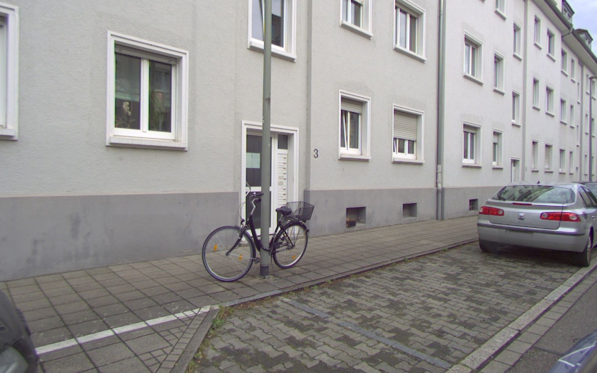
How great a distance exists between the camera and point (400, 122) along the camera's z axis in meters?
11.2

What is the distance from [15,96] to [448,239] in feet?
28.0

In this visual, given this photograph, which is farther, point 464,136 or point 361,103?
point 464,136

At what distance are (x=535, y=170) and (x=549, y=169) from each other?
2235 millimetres

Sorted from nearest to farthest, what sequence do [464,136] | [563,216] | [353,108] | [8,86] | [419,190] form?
[8,86] → [563,216] → [353,108] → [419,190] → [464,136]

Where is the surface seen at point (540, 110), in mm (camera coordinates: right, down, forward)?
(12476, -3788, 20208)

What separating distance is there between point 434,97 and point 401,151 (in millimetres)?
2433

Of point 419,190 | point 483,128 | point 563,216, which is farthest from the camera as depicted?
point 483,128

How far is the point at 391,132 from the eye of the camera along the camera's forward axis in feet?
34.7

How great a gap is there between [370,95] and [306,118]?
7.86ft

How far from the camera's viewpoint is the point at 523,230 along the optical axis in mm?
6940

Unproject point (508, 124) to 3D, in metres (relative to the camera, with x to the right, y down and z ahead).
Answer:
(9.04, -2.61, 16.79)

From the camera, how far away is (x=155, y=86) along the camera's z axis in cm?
625

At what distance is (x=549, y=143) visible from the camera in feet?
72.8

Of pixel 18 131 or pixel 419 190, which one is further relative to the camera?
pixel 419 190

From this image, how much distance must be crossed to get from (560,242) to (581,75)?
2893 centimetres

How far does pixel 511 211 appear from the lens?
705 centimetres

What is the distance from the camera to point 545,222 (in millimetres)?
6727

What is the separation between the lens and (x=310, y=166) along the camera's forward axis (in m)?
8.35

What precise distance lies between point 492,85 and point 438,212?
638 cm

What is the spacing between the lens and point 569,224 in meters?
6.57

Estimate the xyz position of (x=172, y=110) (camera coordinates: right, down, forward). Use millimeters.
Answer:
(-2103, -1222, 6038)
